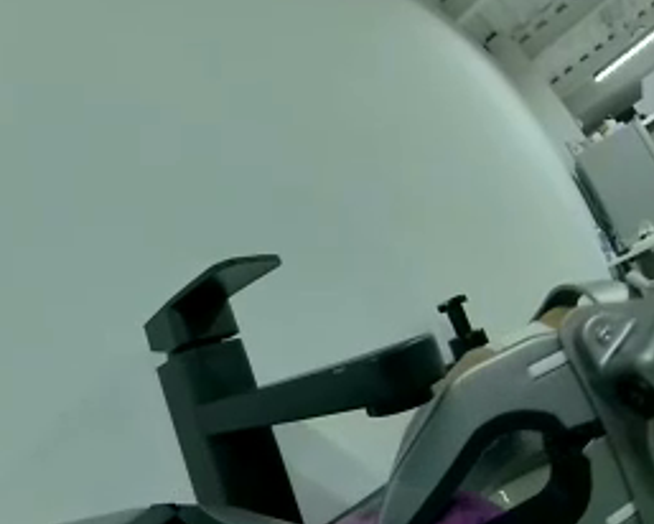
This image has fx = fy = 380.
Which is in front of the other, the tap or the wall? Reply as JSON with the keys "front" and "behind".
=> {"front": "tap", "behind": "wall"}
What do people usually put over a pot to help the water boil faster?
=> A lid
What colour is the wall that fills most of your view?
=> Pale grey-green
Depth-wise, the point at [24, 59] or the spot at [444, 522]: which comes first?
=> spot at [444, 522]
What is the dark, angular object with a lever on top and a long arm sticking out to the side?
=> A faucet
